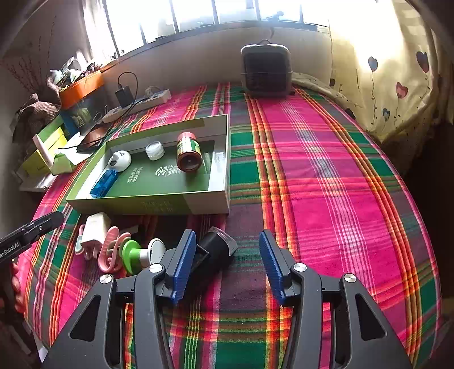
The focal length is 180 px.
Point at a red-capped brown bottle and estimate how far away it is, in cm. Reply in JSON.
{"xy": [187, 151], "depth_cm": 19.6}
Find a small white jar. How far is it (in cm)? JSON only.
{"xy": [154, 150], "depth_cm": 24.1}
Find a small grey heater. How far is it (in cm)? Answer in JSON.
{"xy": [265, 69], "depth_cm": 31.2}
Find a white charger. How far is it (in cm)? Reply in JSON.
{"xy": [94, 230], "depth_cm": 14.5}
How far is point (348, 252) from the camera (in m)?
0.122
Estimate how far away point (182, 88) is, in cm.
54.3
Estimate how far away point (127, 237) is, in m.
0.146
